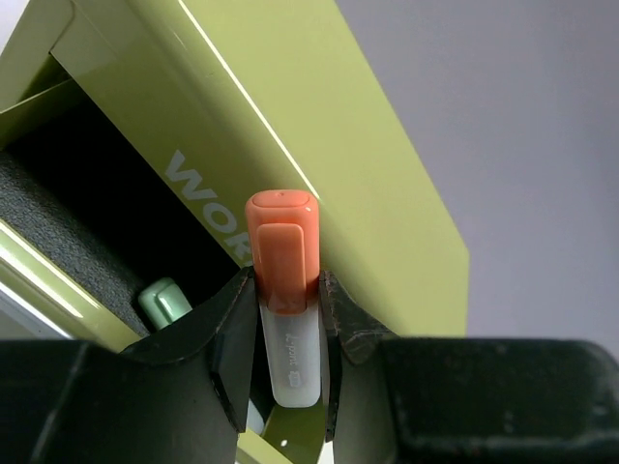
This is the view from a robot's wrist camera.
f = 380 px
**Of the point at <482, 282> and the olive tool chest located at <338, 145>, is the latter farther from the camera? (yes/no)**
no

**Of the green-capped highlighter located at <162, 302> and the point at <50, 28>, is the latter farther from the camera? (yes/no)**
no

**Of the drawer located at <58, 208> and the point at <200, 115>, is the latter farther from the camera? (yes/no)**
no

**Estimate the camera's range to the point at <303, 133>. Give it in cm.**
about 16.7 cm

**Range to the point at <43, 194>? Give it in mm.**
about 193 mm

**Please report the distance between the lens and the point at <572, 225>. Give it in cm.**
about 45.8 cm

